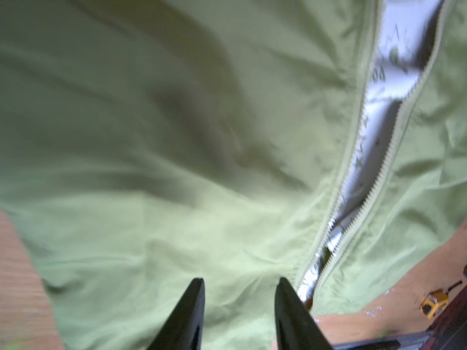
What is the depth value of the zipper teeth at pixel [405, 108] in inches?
Looks like 6.1 inches.

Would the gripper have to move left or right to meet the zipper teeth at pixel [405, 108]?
Pretty sure it's right.

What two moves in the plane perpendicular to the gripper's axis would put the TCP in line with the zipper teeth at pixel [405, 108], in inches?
Go 5.3 inches to the right and 2.5 inches up.

